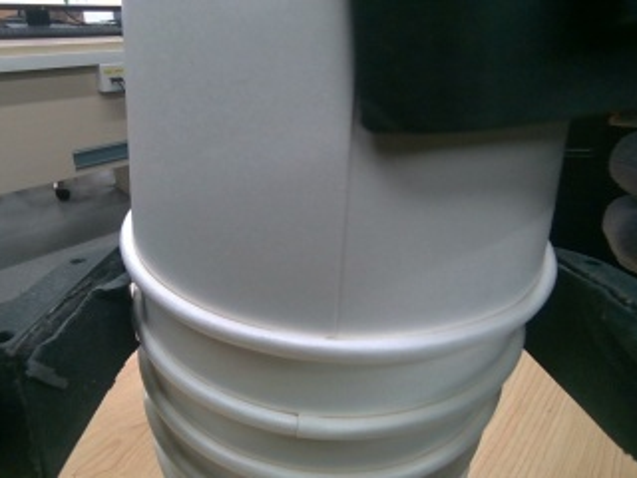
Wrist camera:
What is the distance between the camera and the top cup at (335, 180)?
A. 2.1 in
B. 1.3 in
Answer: A. 2.1 in
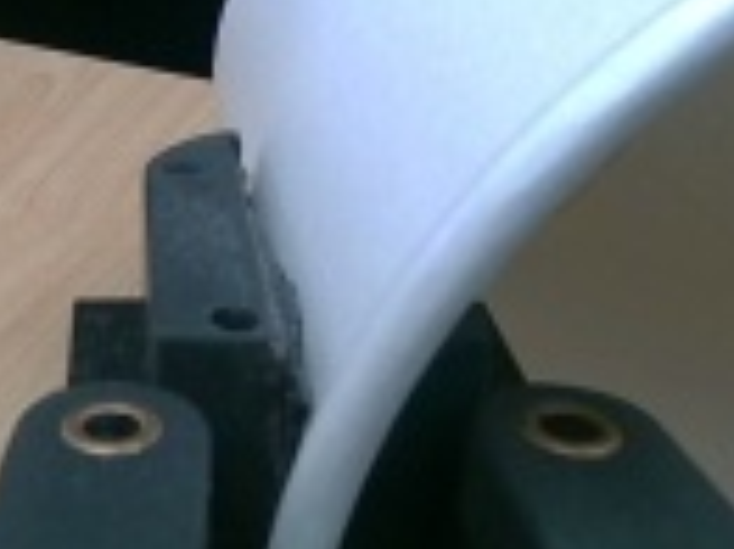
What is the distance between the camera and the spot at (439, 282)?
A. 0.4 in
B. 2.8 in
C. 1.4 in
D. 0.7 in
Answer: B. 2.8 in
